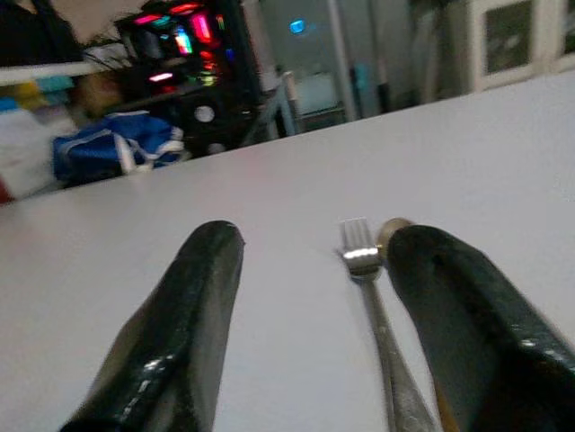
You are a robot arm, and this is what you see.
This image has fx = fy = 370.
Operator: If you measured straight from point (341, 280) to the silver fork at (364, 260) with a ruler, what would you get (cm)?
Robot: roughly 2.5 cm
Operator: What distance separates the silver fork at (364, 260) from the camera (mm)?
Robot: The camera is 271 mm from the silver fork at (364, 260).
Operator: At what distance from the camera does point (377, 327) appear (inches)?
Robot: Around 8.5 in.
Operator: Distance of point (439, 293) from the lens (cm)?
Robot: Maybe 7.7 cm.
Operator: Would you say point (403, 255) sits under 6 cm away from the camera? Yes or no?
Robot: No
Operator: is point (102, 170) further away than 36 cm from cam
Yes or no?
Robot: Yes
